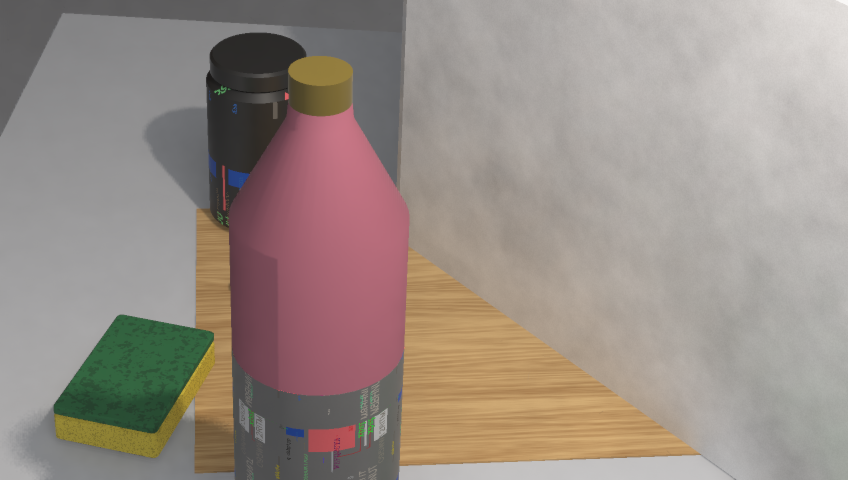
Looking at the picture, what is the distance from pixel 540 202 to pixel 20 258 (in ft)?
1.223

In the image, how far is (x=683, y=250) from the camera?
3.402 ft

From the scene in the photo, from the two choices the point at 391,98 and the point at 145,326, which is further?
the point at 391,98

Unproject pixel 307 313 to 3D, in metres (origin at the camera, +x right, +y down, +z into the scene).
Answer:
(-0.055, 0.035, 0.843)

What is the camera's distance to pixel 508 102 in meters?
1.122

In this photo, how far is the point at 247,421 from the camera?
2.951 feet

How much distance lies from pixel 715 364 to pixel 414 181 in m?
0.283

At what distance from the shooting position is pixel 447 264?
4.052 feet

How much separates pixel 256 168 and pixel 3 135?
58.6cm

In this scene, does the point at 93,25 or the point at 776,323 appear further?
the point at 93,25

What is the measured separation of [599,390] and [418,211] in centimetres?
19.7

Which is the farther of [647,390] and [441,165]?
[441,165]

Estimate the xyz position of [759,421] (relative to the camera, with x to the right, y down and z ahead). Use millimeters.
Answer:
(195, 106, 1033)

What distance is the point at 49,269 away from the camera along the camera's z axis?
1226 mm

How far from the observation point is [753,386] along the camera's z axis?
1027mm

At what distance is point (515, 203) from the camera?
1151mm

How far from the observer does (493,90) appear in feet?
3.708
